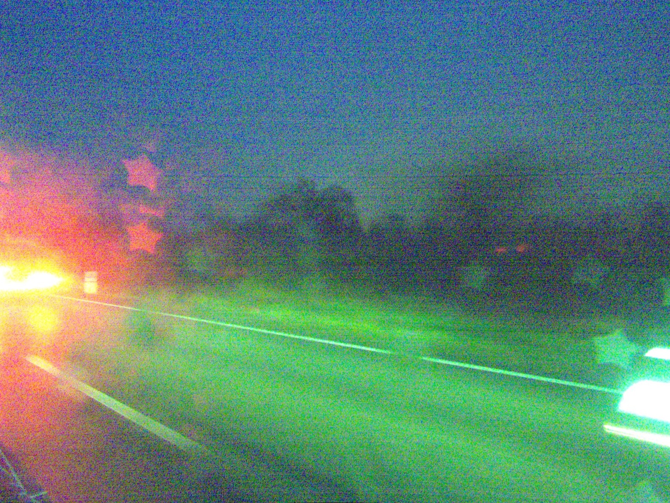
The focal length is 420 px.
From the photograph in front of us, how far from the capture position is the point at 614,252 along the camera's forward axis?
8.19 m

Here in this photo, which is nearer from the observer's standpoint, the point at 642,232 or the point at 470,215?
the point at 642,232

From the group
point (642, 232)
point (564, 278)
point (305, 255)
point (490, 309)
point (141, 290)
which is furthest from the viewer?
point (141, 290)

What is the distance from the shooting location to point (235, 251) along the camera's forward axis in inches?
605

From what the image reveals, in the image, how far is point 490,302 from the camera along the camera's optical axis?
9.37 m

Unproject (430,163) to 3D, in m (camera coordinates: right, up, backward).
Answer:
(2.52, 2.24, -10.95)

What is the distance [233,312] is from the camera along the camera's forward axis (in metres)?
11.4

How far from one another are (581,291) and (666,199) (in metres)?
2.08

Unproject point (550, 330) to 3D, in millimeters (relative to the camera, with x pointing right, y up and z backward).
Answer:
(4194, -1488, -8146)

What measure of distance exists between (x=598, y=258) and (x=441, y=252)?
3242 mm

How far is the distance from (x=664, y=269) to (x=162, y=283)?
17893mm

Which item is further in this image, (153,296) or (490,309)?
(153,296)

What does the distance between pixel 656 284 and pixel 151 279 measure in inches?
746

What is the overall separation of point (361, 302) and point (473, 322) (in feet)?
10.7

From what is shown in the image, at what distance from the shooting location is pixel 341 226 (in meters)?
13.1

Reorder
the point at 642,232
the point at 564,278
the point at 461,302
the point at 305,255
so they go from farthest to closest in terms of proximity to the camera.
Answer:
the point at 305,255, the point at 461,302, the point at 564,278, the point at 642,232

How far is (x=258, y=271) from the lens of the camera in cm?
1366

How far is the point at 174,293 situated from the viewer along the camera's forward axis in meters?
16.7

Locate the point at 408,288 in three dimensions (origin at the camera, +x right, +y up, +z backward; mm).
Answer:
(1869, -912, -10628)

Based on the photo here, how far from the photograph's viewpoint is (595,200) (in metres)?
8.18

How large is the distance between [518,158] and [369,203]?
423 centimetres

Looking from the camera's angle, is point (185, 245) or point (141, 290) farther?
point (141, 290)

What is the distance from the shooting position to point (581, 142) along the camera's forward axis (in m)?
8.62
